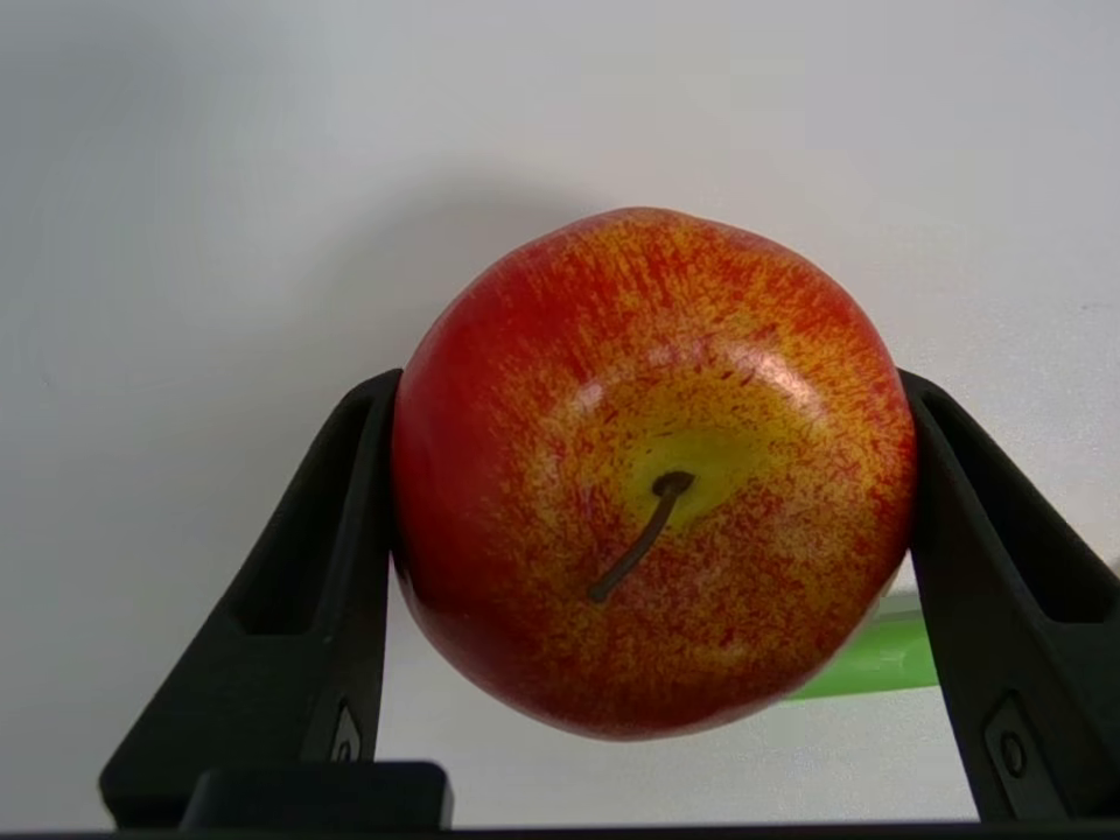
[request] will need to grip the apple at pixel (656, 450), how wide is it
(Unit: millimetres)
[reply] around 67 mm
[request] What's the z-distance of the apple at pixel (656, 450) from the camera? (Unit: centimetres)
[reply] around 8.7 cm
